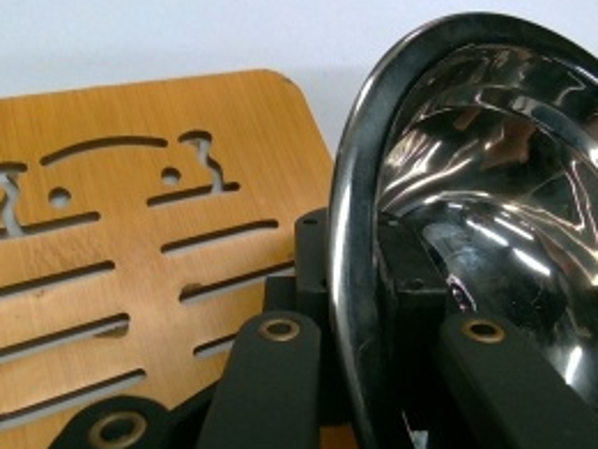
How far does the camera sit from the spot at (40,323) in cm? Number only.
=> 12.4
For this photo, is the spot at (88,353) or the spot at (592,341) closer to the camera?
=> spot at (88,353)
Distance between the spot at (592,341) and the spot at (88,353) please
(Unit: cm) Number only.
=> 15.3
